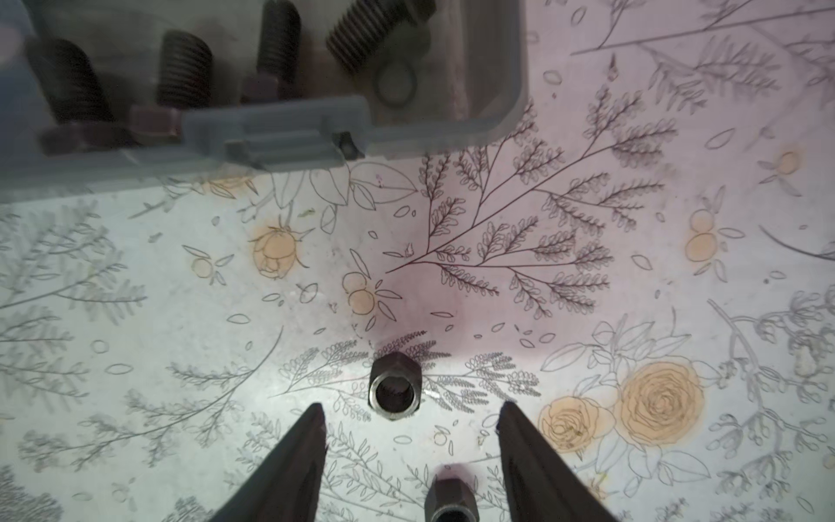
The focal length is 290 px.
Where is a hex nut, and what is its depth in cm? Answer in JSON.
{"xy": [395, 377], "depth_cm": 11.6}
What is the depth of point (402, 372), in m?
0.111
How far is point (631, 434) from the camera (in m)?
0.131
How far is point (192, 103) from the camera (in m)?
0.093
